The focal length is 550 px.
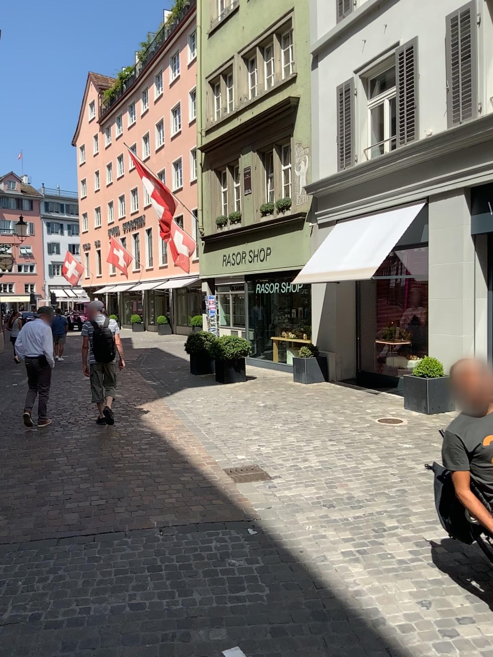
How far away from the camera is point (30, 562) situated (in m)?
3.46

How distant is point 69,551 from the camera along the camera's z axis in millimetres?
3592

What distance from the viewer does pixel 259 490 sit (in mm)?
4691

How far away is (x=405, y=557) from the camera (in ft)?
11.4

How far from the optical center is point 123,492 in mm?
4648

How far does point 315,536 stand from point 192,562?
2.96 feet

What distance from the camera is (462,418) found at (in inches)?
125

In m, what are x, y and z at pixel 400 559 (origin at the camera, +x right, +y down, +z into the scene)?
(0.97, 1.47, 3.45)

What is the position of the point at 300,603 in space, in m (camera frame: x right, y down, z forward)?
(0.29, 1.50, 2.97)

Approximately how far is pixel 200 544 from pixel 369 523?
1253 millimetres

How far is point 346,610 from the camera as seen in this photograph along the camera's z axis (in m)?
2.90

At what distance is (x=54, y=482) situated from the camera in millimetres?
4879

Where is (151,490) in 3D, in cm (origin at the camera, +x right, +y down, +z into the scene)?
(-83, 141, 472)

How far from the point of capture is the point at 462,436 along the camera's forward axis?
3.10m
